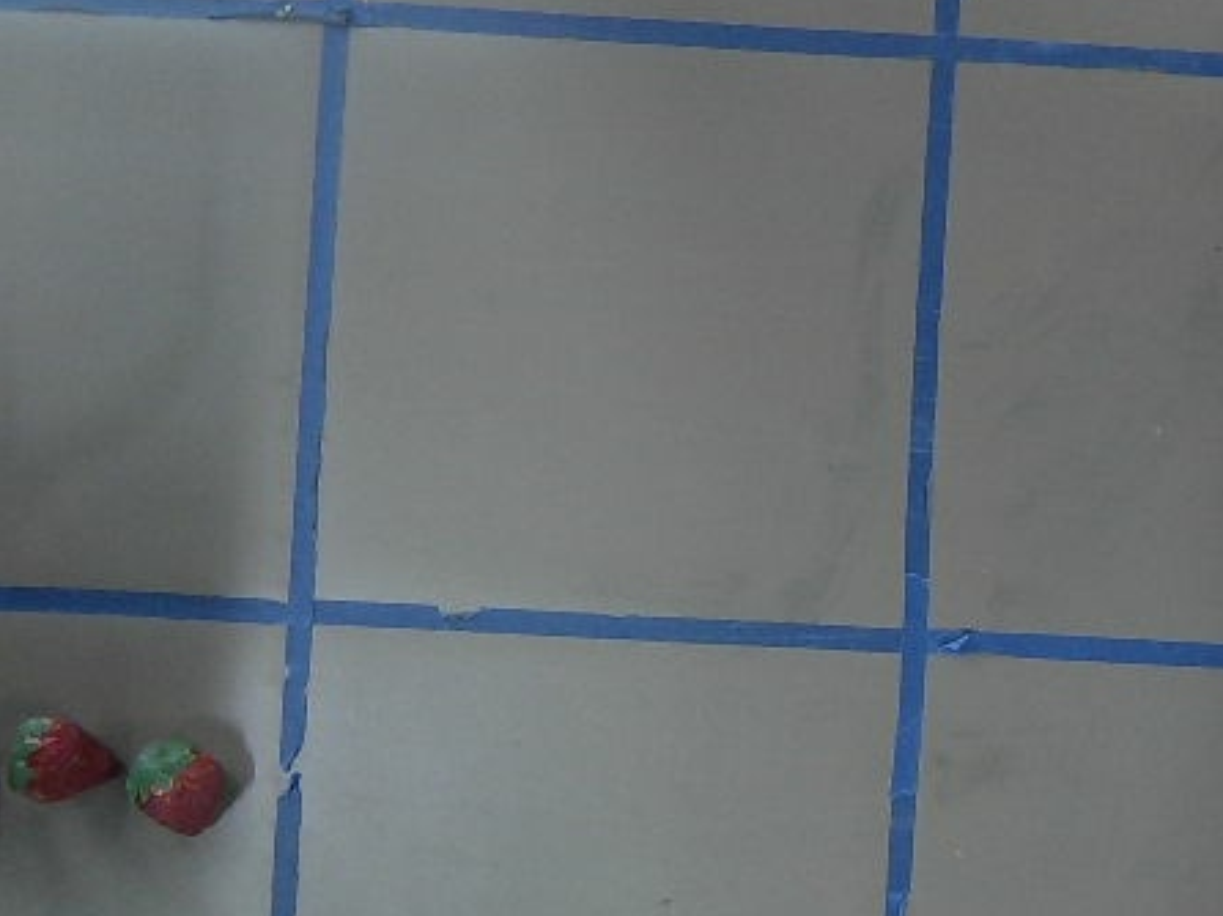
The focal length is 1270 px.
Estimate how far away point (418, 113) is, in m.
0.51
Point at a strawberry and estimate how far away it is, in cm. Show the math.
Location: (176, 780)
Edge pixels: (136, 757), (220, 813)
Span in pixels = sqrt((220 - 136)**2 + (813 - 757)**2) = 101 px
Real span ~ 3.7 cm
Distance from the camera = focal length * real span / span in pixels = 1270 * 3.7 / 101 = 46.5 cm
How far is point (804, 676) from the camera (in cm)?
50.8
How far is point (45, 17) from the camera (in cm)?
50.3
